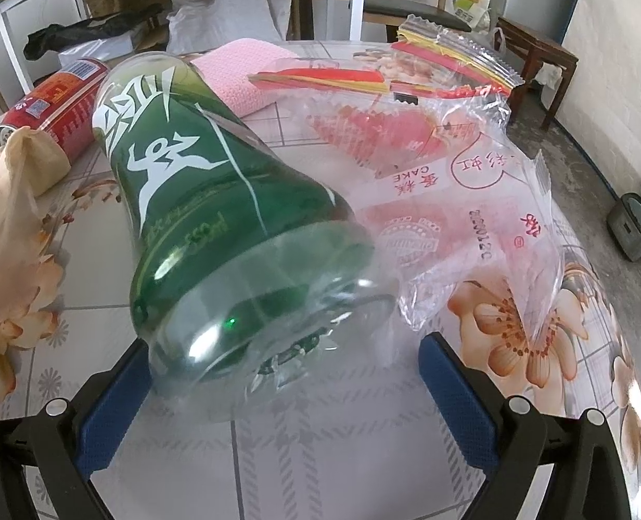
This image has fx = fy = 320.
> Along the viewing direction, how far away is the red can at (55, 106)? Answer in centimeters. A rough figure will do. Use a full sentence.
The red can at (55, 106) has a depth from the camera of 14 cm.
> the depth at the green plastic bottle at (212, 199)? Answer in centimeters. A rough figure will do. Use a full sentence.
The camera sees the green plastic bottle at (212, 199) at a depth of 7 cm.
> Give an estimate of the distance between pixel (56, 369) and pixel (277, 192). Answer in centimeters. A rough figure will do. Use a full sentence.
The 3D distance between pixel (56, 369) and pixel (277, 192) comes to 13 cm.
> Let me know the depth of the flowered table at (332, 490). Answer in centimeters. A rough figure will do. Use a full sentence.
Looking through the camera, the flowered table at (332, 490) is about 9 cm away.
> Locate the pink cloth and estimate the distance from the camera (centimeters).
(237, 75), 20 cm
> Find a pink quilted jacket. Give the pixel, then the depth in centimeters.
I can't find the pink quilted jacket in this picture.
